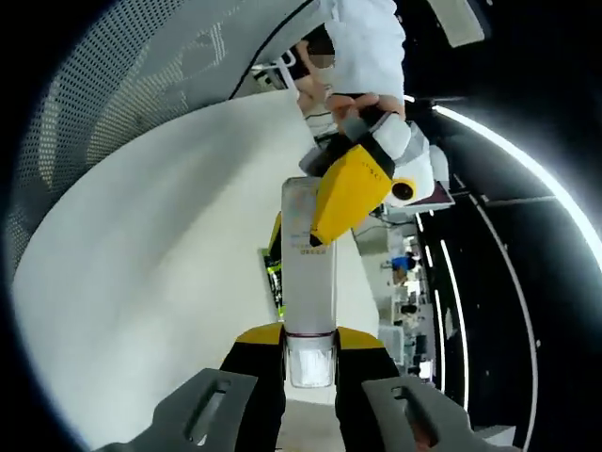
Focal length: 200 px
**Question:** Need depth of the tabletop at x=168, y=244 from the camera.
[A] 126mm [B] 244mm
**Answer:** [A] 126mm

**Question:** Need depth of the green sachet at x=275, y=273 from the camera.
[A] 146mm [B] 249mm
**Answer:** [B] 249mm

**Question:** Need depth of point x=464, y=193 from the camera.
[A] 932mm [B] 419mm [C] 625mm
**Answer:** [C] 625mm

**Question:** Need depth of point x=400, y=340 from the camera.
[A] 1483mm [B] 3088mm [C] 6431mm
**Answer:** [A] 1483mm

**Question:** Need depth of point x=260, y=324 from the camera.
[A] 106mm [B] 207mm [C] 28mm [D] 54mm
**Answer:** [B] 207mm

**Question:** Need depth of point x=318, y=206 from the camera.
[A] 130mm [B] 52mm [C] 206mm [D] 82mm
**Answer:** [D] 82mm

